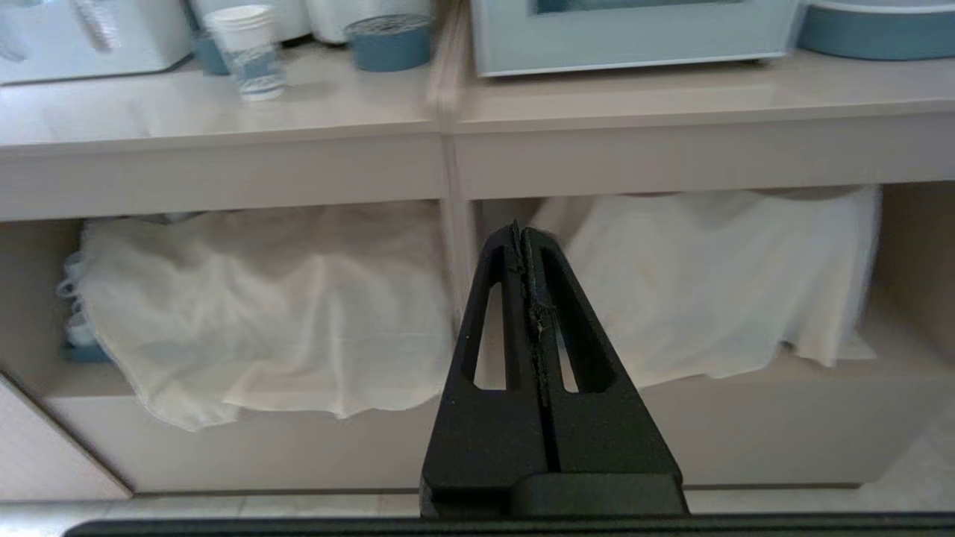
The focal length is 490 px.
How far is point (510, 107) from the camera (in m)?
0.56
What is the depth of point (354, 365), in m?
0.84
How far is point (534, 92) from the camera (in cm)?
58.3
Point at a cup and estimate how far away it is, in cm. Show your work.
Location: (246, 51)
Endpoints: (222, 57), (276, 49)
Apparent size = √((276 − 222)² + (57 − 49)²) = 55 px
Actual size ≈ 6.5 cm
Depth = focal length × actual size ÷ apparent size = 490 × 6.5 ÷ 55 = 57.9 cm
